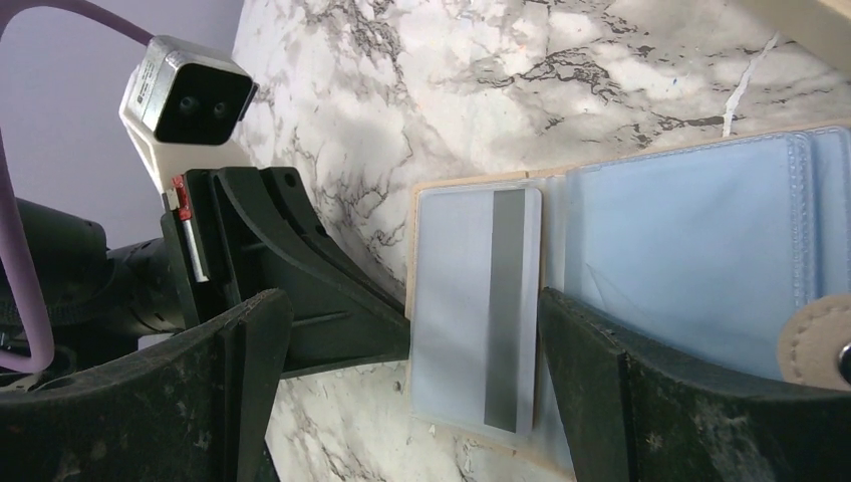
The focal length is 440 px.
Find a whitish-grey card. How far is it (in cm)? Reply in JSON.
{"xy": [482, 311], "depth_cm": 16.3}
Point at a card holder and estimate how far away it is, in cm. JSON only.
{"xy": [702, 231], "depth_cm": 10.9}
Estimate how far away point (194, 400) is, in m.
0.089
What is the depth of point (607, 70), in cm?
14.4
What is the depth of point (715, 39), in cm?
12.1
